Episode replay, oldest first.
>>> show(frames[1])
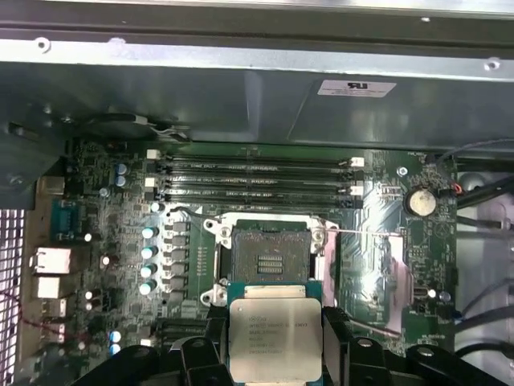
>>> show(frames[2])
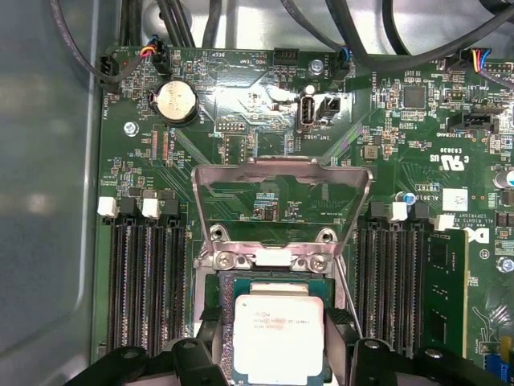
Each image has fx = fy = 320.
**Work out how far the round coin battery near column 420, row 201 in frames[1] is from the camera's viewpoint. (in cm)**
23.9 cm

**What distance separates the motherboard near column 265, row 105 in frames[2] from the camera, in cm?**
16.7 cm

